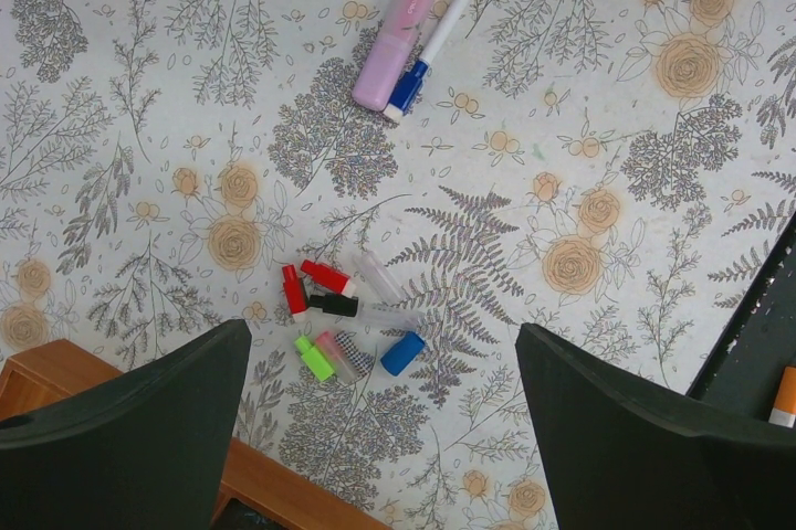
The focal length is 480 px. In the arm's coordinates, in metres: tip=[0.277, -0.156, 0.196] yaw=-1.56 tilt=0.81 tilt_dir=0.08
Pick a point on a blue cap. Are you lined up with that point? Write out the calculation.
Blue cap: pixel (407, 348)
Spot straight below the gripper: (406, 279)
Gap right in the image ~ 0.001 m
Gap up in the image ~ -0.047 m
Image right, in the arm's axes = (cos(yaw), sin(yaw)) = (cos(-1.56), sin(-1.56)) = (0.011, -1.000)
Image up, in the arm's axes = (-sin(yaw), cos(yaw)) = (1.000, 0.011)
Move = gap right * image right + gap up * image up = 0.001 * (0.011, -1.000) + (-0.047) * (1.000, 0.011) = (-0.047, -0.002) m
New position = tip + move = (0.277, -0.156) + (-0.047, -0.002) = (0.230, -0.158) m
Distance to move = sqrt((-0.047)**2 + (-0.002)**2) = 0.047 m
Lined up (within 0.02 m)? 0.047 >= 0.02, so no
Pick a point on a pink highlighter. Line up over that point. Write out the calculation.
Pink highlighter: pixel (397, 38)
Spot straight below the gripper: (406, 279)
Gap right in the image ~ -0.005 m
Gap up in the image ~ 0.156 m
Image right, in the arm's axes = (cos(yaw), sin(yaw)) = (cos(-1.56), sin(-1.56)) = (0.011, -1.000)
Image up, in the arm's axes = (-sin(yaw), cos(yaw)) = (1.000, 0.011)
Move = gap right * image right + gap up * image up = -0.005 * (0.011, -1.000) + 0.156 * (1.000, 0.011) = (0.156, 0.007) m
New position = tip + move = (0.277, -0.156) + (0.156, 0.007) = (0.433, -0.149) m
Distance to move = sqrt(0.156**2 + 0.007**2) = 0.156 m
Lined up to begin with (within 0.02 m)? 0.156 >= 0.02, so no
